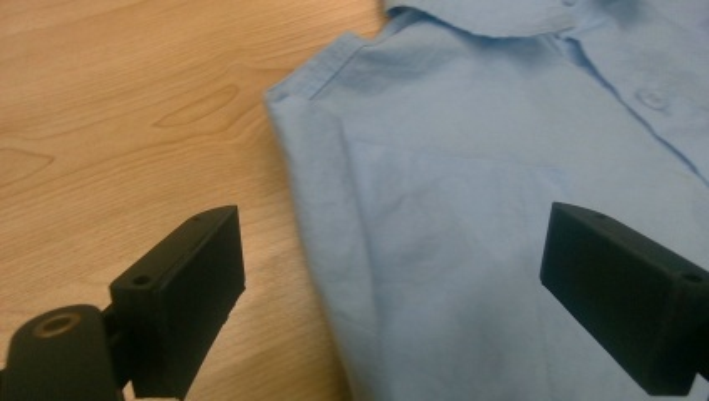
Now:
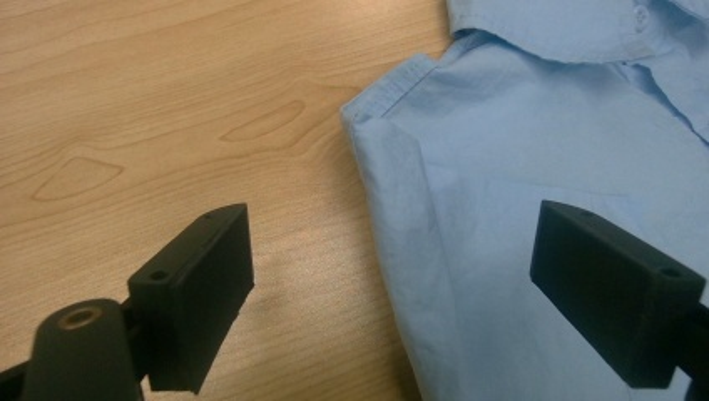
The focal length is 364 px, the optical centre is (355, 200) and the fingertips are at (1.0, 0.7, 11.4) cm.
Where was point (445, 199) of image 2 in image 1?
[371, 174]
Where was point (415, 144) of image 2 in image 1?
[336, 121]
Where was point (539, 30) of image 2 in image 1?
[470, 6]
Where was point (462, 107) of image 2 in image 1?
[395, 85]
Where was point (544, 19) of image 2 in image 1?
out of view
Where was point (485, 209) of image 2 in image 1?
[414, 183]
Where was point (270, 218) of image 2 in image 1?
[203, 200]
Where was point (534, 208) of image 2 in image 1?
[463, 180]
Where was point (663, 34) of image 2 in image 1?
[593, 7]
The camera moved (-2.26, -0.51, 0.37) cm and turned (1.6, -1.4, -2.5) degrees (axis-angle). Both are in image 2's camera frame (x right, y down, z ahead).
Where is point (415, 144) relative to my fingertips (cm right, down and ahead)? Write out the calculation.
Match in image 1: (336, 121)
Lens distortion: small
Without the rotation = (336, 121) rotated by (-1.6, 1.4, 2.5) degrees = (348, 131)
Shift in x = 348 - 415 = -67 px
Pixels from centre = 348 - 355 = -7 px
Depth = (focal length * move right - pixels from centre * move ahead) / shift = (364 * (-2.26) - (-7) * 0.37) / (-67) = (-822.64 - (-2.59)) / (-67) = -820.05 / (-67) = 12.2 cm
Right of the camera = (x - centre x) * depth / focal length = (415 - 355) * 12.2 / 364 = 2.0 cm
Down from the camera = (y - centre y) * depth / focal length = (144 - 200) * 12.2 / 364 = -1.9 cm
From the fingertips = (right, down, depth) - fingertips = (2.0, -1.9, 12.2) - (1.0, 0.7, 11.4) = (1.0, -2.6, 0.8) cm
Between the fingers? no
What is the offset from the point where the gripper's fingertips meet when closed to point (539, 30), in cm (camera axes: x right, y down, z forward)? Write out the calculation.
Match in image 1: (470, 6)
Lens distortion: small
Without the rotation = (470, 6) rotated by (-1.6, 1.4, 2.5) degrees = (486, 23)
Shift in x = 486 - 539 = -53 px
Pixels from centre = 486 - 355 = 131 px
Depth = (focal length * move right - pixels from centre * move ahead) / shift = (364 * (-2.26) - 131 * 0.37) / (-53) = (-822.64 - 48.47) / (-53) = -871.11 / (-53) = 16.4 cm
Right of the camera = (x - centre x) * depth / focal length = (539 - 355) * 16.4 / 364 = 8.3 cm
Down from the camera = (y - centre y) * depth / focal length = (30 - 200) * 16.4 / 364 = -7.7 cm
From the fingertips = (right, down, depth) - fingertips = (8.3, -7.7, 16.4) - (1.0, 0.7, 11.4) = (7.3, -8.4, 5.0) cm
Between the fingers? no
